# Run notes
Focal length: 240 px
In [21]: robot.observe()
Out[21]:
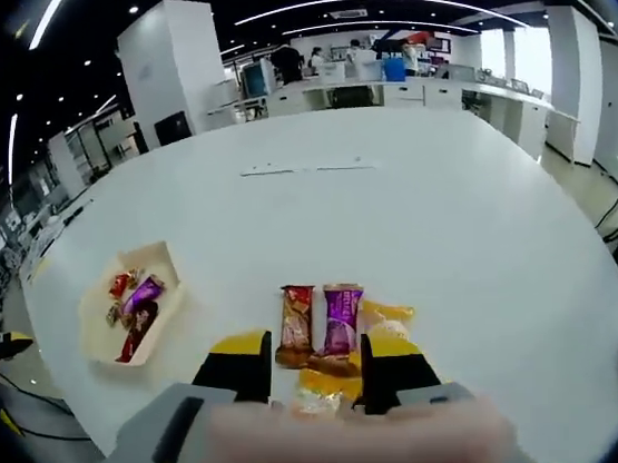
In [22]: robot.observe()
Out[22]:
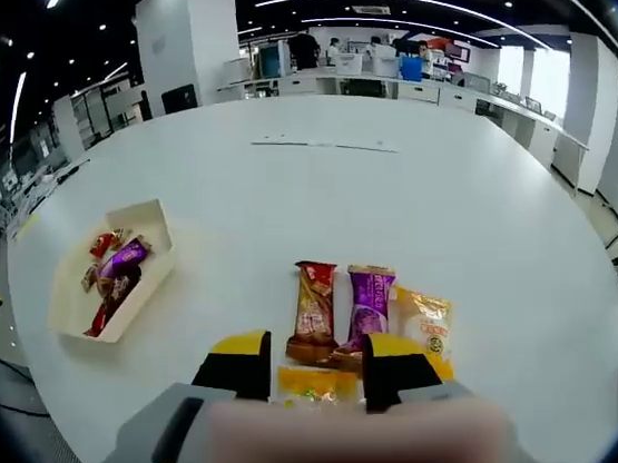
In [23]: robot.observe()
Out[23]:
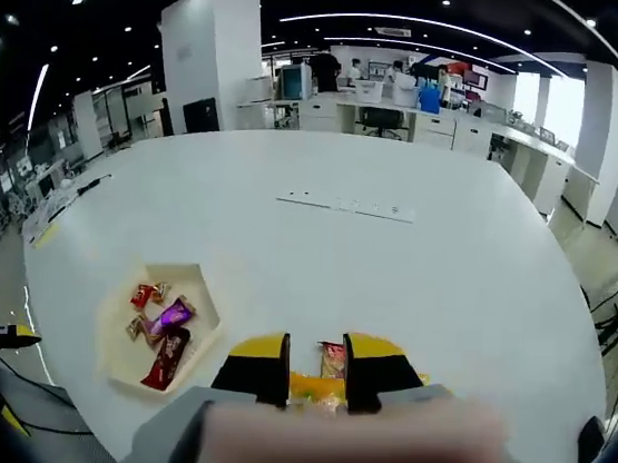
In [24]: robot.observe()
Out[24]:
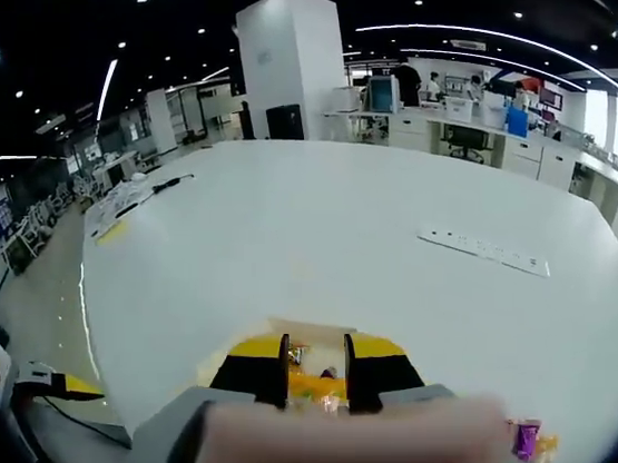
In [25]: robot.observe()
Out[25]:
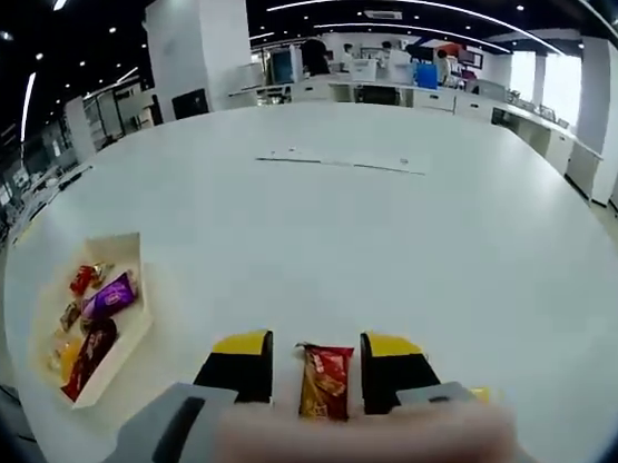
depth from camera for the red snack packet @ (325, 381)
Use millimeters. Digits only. 110
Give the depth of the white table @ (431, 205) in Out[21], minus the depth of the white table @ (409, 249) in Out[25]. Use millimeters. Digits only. 103
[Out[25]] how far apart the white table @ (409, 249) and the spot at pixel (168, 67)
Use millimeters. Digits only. 3449
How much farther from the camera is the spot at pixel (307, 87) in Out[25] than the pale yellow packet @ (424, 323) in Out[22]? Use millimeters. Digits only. 1834
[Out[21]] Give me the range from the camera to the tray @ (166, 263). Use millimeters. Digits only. 297
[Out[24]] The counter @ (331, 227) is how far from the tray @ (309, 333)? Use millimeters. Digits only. 260
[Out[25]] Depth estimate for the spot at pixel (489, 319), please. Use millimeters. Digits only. 135
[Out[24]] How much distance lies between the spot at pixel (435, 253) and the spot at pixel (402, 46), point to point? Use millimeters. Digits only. 7516
